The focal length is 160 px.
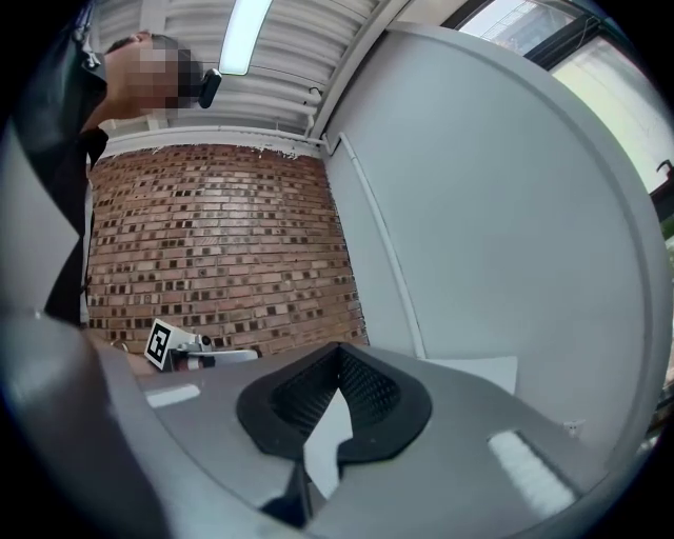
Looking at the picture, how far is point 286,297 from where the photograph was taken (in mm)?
855

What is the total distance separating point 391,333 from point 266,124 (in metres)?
2.16

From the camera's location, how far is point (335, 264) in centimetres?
107.2

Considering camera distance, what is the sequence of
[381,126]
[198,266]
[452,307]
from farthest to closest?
[381,126] → [198,266] → [452,307]

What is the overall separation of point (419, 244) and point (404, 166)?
394 millimetres

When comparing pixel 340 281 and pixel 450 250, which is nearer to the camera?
pixel 450 250

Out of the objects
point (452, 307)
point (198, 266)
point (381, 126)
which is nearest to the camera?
point (452, 307)

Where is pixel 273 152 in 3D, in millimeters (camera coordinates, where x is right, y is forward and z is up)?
(-585, 1161, 994)

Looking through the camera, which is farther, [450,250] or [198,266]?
[198,266]

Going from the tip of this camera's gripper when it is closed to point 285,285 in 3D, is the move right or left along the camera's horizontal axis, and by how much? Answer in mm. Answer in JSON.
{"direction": "left", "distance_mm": 302}

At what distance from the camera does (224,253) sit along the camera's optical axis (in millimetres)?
766

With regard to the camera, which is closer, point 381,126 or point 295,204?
point 381,126

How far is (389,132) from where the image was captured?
0.72 m

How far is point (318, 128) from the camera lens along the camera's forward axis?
1.28 m

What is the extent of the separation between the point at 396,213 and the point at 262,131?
1.30 meters

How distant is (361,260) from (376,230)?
225mm

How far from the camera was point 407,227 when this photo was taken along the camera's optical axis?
0.71 m

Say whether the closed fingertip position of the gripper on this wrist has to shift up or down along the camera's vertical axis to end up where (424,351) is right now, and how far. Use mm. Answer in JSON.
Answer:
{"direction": "down", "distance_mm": 340}

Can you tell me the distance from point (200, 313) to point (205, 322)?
0.05 meters

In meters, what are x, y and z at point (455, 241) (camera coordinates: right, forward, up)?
(0.436, 0.523, 0.091)

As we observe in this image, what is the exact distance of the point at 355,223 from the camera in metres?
1.05

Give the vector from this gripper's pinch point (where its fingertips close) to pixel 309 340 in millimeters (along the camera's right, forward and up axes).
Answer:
(-166, 722, -365)

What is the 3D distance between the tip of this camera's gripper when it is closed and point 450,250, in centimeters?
62.5

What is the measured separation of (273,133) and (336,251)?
1.17 meters

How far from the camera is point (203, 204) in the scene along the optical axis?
77.4 cm

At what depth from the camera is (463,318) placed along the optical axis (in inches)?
19.57

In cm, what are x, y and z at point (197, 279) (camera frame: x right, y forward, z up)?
(-73.6, 65.9, -7.2)
